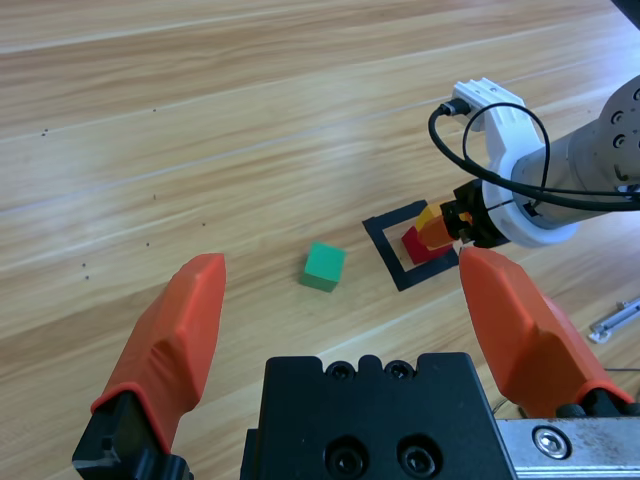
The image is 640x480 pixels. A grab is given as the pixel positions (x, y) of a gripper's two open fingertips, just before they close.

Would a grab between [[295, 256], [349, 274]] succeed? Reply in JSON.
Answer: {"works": true}

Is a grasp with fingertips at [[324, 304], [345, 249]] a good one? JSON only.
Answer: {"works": true}

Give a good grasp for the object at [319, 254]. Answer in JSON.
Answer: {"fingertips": [[295, 263], [345, 278]]}

